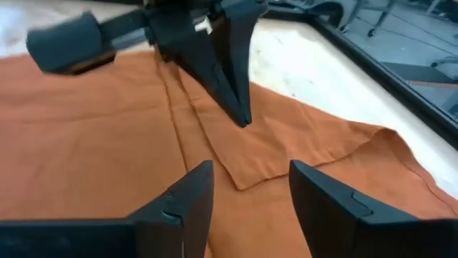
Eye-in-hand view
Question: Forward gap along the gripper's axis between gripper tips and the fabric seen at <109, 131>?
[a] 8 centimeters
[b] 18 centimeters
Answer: [a] 8 centimeters

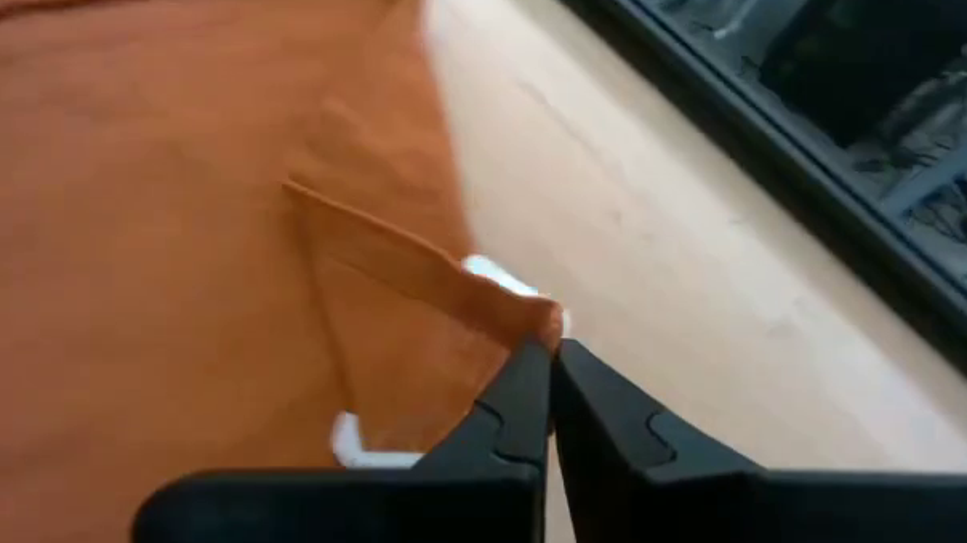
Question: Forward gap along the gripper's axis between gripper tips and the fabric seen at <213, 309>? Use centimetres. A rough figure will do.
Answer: 2 centimeters

